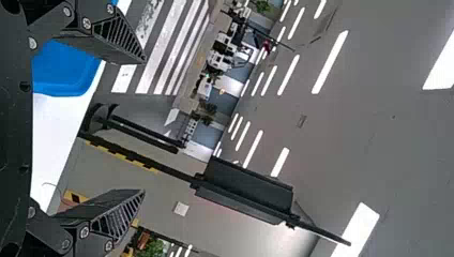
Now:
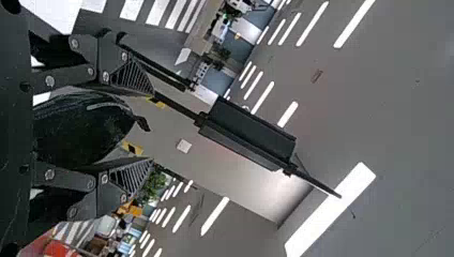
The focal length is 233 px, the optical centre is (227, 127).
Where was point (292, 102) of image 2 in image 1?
[283, 148]
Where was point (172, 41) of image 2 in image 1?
[161, 104]
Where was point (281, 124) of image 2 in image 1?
[275, 173]
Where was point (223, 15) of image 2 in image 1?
[206, 75]
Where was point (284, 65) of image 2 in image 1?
[269, 114]
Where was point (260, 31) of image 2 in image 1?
[242, 85]
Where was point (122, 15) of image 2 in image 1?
[114, 90]
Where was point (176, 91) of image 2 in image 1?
[167, 154]
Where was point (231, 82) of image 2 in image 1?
[221, 135]
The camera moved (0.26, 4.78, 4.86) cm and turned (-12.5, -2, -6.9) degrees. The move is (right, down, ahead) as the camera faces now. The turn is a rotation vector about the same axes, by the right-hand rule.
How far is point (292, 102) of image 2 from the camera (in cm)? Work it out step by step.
Same point in image 1: (283, 148)
Lens distortion: small
With the camera's turn undone = (283, 148) rotated by (12.5, 2, 6.9) degrees = (292, 104)
Parallax in y = 104 - 102 = 2 px, too small to triangulate
Estimated depth ≈ 449.4 cm
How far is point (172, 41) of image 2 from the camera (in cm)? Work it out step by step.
Same point in image 1: (161, 104)
Lens distortion: small
With the camera's turn undone = (161, 104) rotated by (12.5, 2, 6.9) degrees = (173, 43)
Parallax in y = 43 - 41 = 2 px, too small to triangulate
Estimated depth ≈ 443.4 cm
